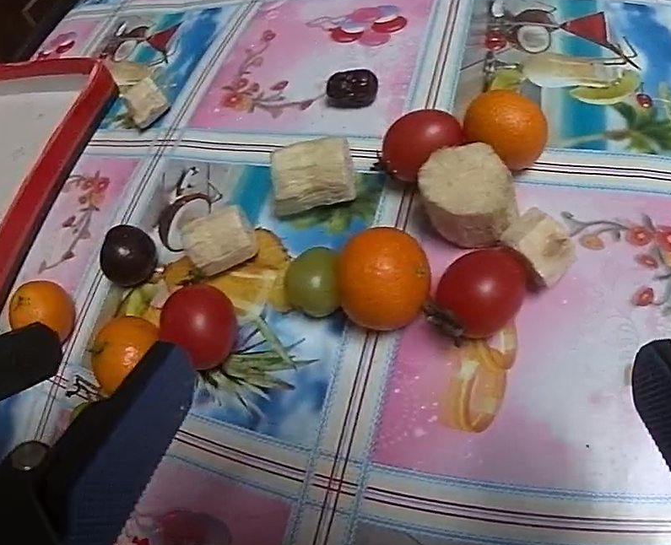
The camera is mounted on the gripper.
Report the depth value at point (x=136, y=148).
About 285 mm
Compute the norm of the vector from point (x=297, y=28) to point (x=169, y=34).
About 114 mm
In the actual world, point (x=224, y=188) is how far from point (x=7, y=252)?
About 137 mm
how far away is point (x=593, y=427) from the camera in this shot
About 154 mm
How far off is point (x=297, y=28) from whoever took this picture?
About 295 mm
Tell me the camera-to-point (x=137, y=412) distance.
About 90 mm
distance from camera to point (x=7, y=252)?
About 252 mm
